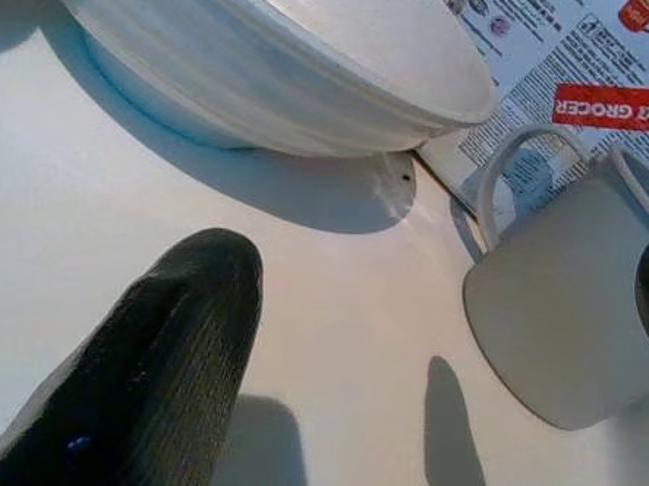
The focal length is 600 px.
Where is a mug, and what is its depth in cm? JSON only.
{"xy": [548, 297], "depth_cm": 20.2}
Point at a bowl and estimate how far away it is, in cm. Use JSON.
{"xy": [239, 0], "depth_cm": 10.9}
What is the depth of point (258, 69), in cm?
12.5
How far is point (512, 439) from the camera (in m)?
0.193
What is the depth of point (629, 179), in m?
0.190
